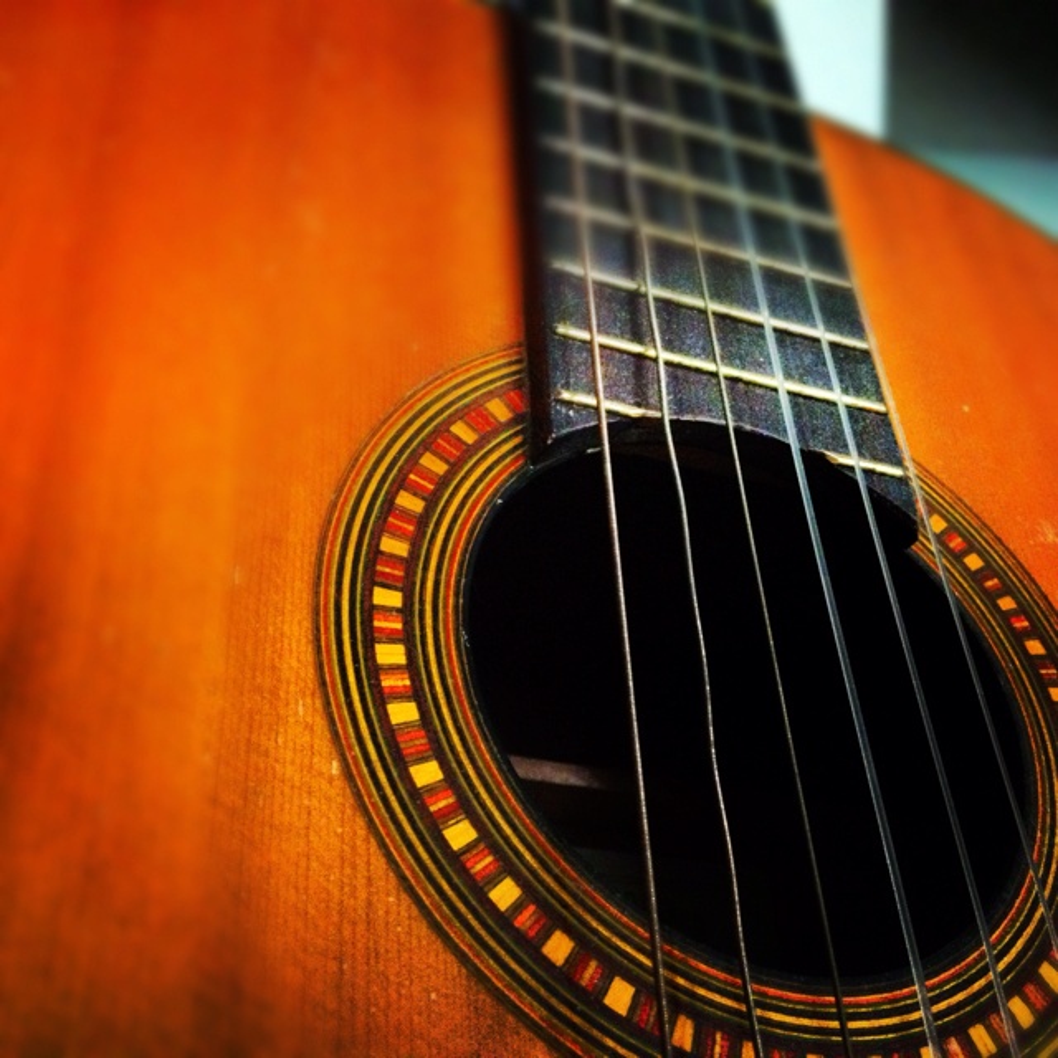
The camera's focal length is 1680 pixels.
Input: which one is more distant the fret at pixel (741, 404) or the spot at (37, 415)
Format: JSON
Output: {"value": "fret at pixel (741, 404)"}
Input: which one is more distant the spot at (392, 528) or the fret wire at pixel (723, 371)
Format: JSON
Output: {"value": "fret wire at pixel (723, 371)"}
Input: Quick one: depth of the spot at (296, 491)? [centimetres] Format: JSON
Output: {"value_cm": 26.5}
Input: How far is the fret wire at pixel (723, 371) to the fret at pixel (741, 404)? [centimetres] Format: JSON
Output: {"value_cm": 0.7}
